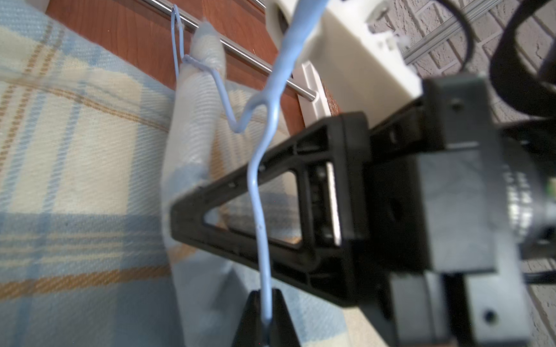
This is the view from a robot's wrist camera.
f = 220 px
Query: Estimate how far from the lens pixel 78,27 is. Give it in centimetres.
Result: Pixel 78,27 sits about 18.4 centimetres away.
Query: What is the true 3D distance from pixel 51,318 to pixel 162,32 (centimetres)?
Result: approx 26.7 centimetres
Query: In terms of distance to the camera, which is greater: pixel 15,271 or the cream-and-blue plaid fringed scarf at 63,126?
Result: The cream-and-blue plaid fringed scarf at 63,126 is further away.
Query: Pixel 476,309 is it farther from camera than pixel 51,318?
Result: no
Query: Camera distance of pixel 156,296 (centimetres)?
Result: It's roughly 12.6 centimetres from the lens.
